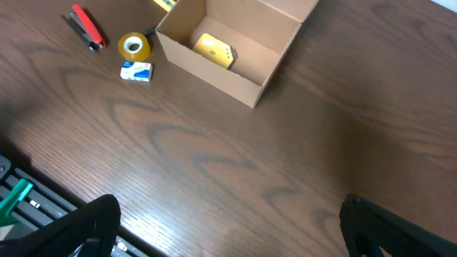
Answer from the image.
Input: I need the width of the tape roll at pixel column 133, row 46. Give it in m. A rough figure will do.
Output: 0.06 meters
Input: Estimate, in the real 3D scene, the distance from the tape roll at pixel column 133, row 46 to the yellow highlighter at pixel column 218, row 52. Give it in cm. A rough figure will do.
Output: 16 centimeters
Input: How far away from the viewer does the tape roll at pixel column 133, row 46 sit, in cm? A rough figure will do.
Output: 45 centimeters
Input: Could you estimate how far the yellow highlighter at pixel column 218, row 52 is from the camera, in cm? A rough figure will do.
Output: 44 centimeters
